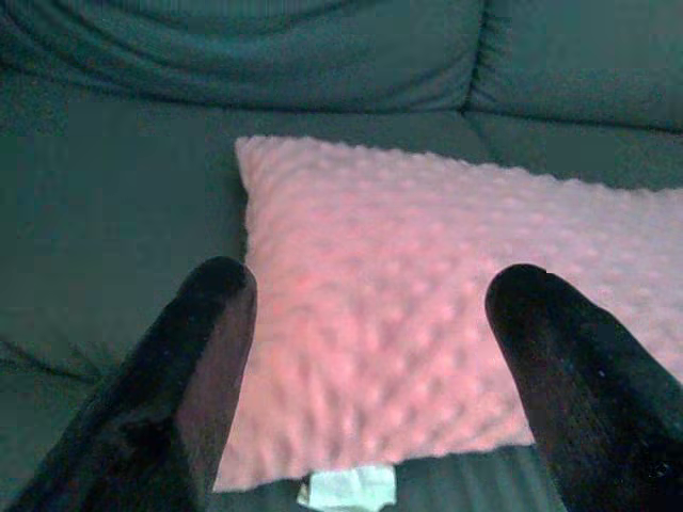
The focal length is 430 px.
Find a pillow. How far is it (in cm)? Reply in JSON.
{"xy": [426, 319], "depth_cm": 22.4}
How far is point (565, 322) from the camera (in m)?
0.08
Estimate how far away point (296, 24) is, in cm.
38.5
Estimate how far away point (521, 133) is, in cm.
52.9
